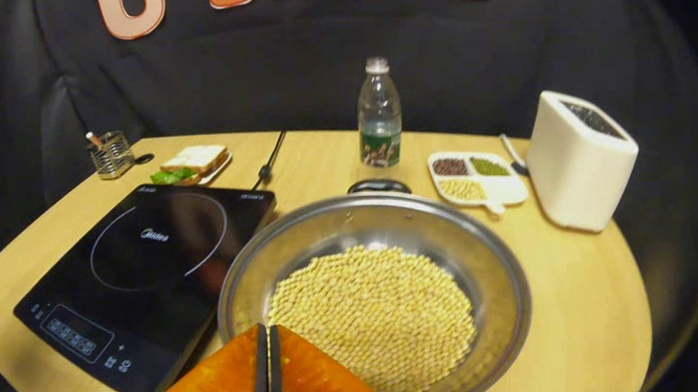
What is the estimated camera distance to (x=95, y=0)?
19.12 inches

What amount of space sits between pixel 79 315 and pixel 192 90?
70.0cm

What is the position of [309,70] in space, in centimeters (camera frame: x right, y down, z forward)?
(-7.4, -33.3, 68.1)

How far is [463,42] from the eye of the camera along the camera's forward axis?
610 mm

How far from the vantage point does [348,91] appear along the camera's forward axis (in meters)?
0.710

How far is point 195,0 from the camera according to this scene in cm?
55.4

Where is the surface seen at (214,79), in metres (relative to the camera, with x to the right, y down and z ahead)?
(-0.316, -0.343, 0.697)

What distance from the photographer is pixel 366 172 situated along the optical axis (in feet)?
1.466

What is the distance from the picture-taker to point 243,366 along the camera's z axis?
0.092 meters

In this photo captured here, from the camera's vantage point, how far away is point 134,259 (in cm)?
28.0

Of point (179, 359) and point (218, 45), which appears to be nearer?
point (179, 359)

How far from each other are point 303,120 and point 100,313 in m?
0.663

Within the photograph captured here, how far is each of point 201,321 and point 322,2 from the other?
2.299 feet

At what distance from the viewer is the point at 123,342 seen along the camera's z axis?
189 mm

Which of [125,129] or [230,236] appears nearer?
[230,236]

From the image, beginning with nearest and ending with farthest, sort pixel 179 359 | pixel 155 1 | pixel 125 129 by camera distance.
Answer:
pixel 179 359, pixel 155 1, pixel 125 129

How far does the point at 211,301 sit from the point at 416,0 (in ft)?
2.373
